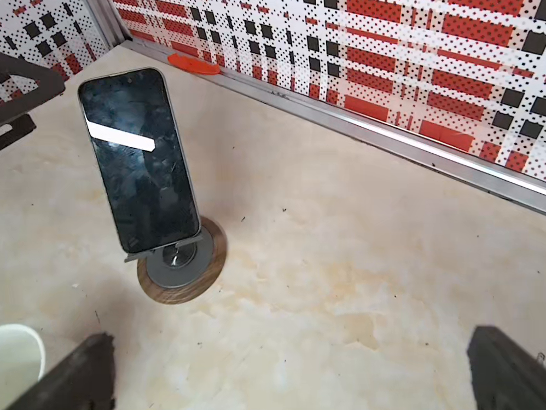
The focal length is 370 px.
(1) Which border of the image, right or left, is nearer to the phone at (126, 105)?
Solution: left
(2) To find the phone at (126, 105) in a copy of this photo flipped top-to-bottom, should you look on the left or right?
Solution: left
